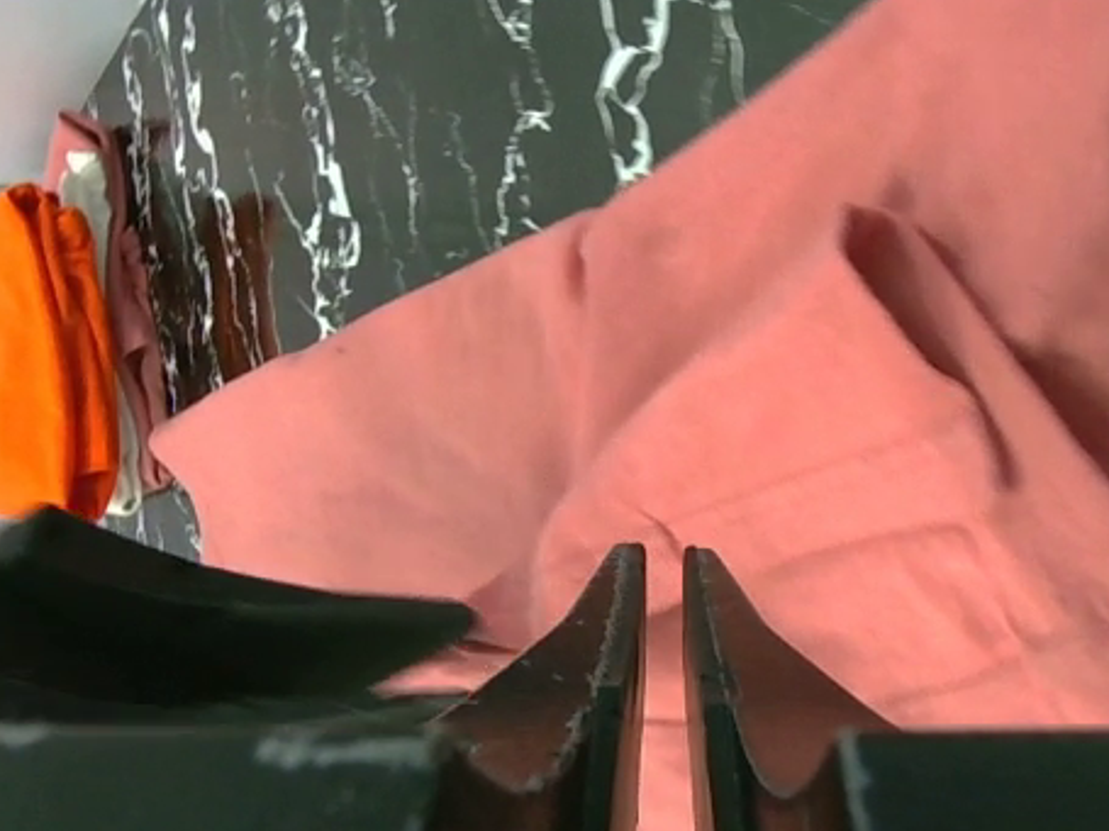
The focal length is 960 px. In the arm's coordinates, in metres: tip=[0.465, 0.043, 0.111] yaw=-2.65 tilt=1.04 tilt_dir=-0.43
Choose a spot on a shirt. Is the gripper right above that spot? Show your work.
Shirt: at (907, 405)
Spot straight below the gripper: (934, 498)
Error right in the image ≈ -0.003 m
Error up in the image ≈ 0.020 m
Image right, in the arm's axes = (cos(yaw), sin(yaw)) = (cos(-2.65), sin(-2.65)) = (-0.882, -0.472)
Image up, in the arm's axes = (-sin(yaw), cos(yaw)) = (0.472, -0.882)
Move = error right × image right + error up × image up = -0.003 × (-0.882, -0.472) + 0.020 × (0.472, -0.882) = (0.012, -0.016) m
Target = tip + move = (0.465, 0.043) + (0.012, -0.016) = (0.477, 0.027) m
Distance to move = √(0.012² + (-0.016)²) = 0.02000 m
Lined up (within 0.02 m)? 0.02000 ≥ 0.02, so no
